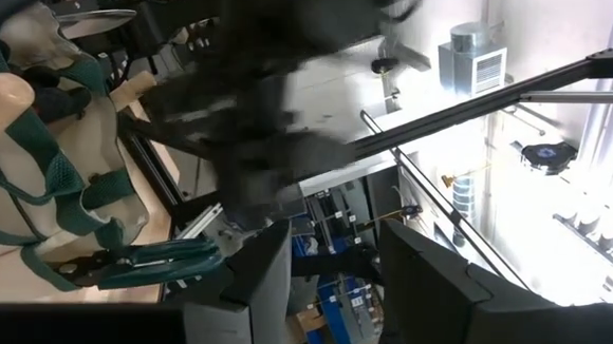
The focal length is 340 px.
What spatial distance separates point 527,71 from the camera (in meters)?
2.52

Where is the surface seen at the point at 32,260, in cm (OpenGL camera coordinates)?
(-19.0, -6.1, -23.3)

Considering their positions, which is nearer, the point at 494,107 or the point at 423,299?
the point at 423,299

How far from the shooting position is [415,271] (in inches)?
3.02

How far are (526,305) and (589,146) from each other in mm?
2536

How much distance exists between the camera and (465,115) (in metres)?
0.78

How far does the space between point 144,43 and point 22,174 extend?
421mm

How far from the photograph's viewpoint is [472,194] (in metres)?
3.40

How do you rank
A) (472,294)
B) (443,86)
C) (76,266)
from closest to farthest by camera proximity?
1. (472,294)
2. (76,266)
3. (443,86)

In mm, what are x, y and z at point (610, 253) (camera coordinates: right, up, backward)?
(1755, -473, -1947)

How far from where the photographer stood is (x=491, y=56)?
8.618ft

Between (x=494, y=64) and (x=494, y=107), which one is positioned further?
(x=494, y=64)

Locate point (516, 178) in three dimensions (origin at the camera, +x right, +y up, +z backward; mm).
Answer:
(1811, -60, -2933)

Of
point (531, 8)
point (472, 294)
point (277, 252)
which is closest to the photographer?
point (472, 294)

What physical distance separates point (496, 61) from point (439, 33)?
98.9 cm

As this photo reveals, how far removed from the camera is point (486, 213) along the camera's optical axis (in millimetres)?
3464

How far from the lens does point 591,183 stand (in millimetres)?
2074

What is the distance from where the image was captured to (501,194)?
10.427 feet

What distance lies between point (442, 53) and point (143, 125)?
2.99m

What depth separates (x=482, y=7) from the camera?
2762mm

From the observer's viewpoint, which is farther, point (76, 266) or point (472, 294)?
point (76, 266)

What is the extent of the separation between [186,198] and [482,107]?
2.334 ft

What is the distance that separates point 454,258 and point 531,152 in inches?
113.57
